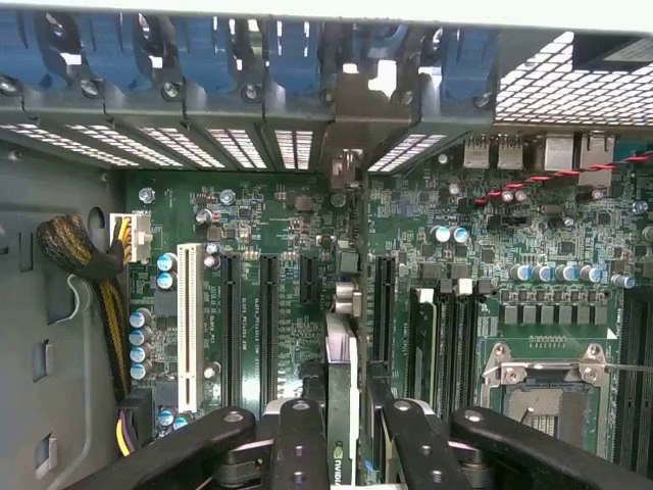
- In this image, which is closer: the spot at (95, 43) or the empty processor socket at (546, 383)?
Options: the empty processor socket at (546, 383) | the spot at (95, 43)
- the spot at (95, 43)
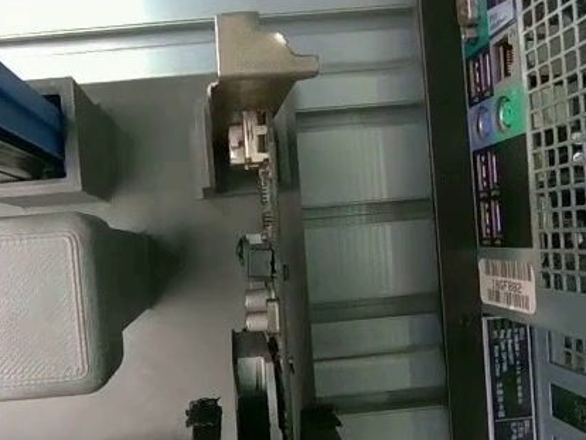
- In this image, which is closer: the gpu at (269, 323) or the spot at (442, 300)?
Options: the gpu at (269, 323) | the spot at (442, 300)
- the gpu at (269, 323)
